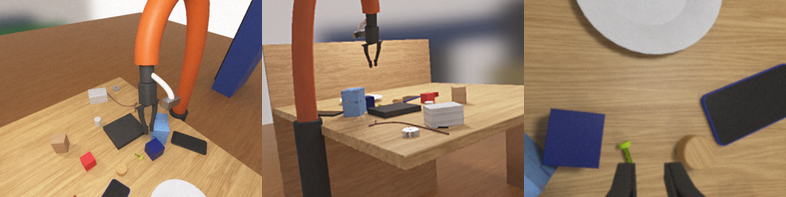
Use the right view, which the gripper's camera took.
The estimated distance from the spot at pixel (x=563, y=49) to the phone near (x=752, y=103) is 0.255m.
The camera sees the phone near (x=752, y=103) at a depth of 0.318m.
Seen from the camera, the block near (x=573, y=138) lies at a depth of 0.212m.
